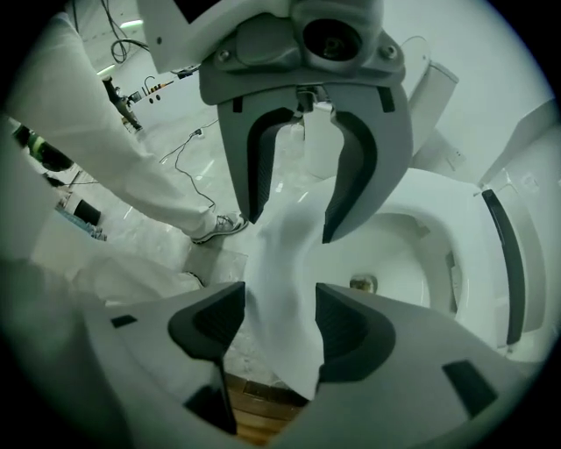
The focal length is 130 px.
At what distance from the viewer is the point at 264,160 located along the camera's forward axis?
8.7 cm

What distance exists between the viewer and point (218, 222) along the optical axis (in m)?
0.57

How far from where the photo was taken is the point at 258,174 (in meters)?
0.09

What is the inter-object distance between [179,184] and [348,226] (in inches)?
44.32

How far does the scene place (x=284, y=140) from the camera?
32.86 inches

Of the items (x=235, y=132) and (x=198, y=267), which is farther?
(x=198, y=267)

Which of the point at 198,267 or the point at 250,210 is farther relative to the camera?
the point at 198,267

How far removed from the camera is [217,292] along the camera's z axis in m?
0.07

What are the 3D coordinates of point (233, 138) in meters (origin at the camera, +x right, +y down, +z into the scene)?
(-0.027, -0.048, 0.069)

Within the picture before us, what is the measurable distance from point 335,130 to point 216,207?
0.69m

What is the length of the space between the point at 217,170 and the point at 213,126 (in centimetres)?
77.9

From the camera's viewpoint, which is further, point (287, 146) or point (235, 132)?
point (287, 146)

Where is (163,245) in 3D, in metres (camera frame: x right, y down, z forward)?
(-0.663, 0.146, 0.607)

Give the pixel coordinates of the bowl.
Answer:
(394,253)

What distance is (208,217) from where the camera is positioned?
0.48 meters

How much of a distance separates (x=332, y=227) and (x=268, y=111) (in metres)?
0.08

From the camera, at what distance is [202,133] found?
3.640 ft

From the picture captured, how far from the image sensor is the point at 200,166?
2.885 ft
